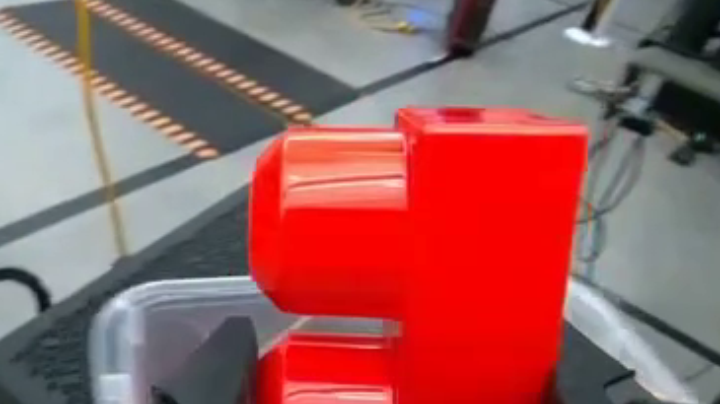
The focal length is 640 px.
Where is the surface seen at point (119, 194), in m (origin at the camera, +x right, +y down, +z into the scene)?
(-0.734, -0.026, 1.870)

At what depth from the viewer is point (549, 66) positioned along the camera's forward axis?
3.694 metres

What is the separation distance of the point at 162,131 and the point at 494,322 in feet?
7.510

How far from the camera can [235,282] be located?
11.21 inches

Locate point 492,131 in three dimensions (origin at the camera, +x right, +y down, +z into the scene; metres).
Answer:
(0.015, -0.008, 0.080)

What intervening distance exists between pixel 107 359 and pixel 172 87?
8.004 feet

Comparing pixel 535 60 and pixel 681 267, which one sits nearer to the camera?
pixel 681 267

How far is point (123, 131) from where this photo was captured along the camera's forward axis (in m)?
2.173

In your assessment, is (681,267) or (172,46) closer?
(681,267)

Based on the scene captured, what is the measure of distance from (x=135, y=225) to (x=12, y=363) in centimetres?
113.3

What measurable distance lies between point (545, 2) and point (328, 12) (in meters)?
1.533

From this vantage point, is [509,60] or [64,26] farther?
[509,60]

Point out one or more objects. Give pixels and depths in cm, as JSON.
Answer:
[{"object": "red block", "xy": [434, 263], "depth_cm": 8.2}]

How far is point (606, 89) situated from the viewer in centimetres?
345.8

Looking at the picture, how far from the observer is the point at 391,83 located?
3.019 metres

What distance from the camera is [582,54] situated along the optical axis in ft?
13.023

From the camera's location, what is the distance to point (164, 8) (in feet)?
10.352

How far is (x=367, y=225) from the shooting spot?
0.084 m
